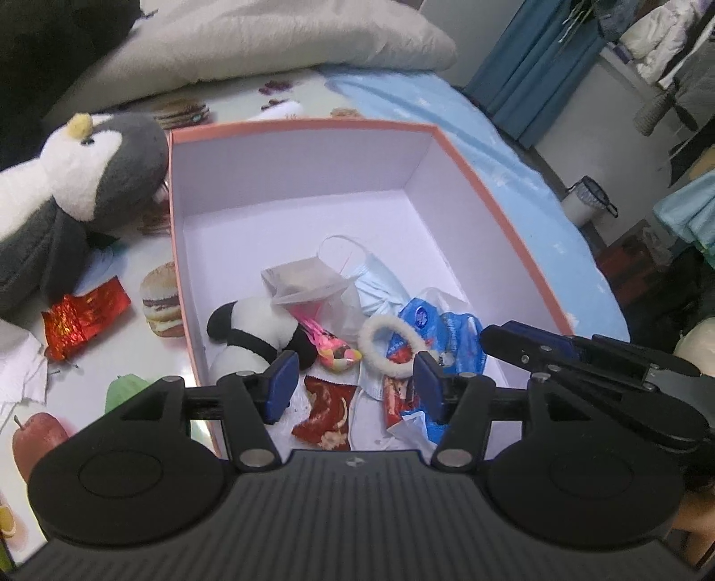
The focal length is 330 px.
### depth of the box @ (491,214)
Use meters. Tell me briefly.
The box @ (491,214) is at a depth of 0.331 meters.

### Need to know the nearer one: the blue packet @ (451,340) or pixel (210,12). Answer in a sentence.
Comparing the blue packet @ (451,340) and pixel (210,12), the smaller distance from the camera belongs to the blue packet @ (451,340).

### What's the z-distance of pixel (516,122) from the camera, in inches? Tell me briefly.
The distance between the lens and pixel (516,122) is 71.2 inches.

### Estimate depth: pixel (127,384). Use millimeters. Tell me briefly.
Along the camera's viewing axis, pixel (127,384) is 239 millimeters out.

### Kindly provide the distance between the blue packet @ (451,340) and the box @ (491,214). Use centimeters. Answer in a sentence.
As the crow flies, the blue packet @ (451,340) to the box @ (491,214) is 14.2 centimeters.

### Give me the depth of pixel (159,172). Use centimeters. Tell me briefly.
Pixel (159,172) has a depth from the camera of 28.6 centimeters.

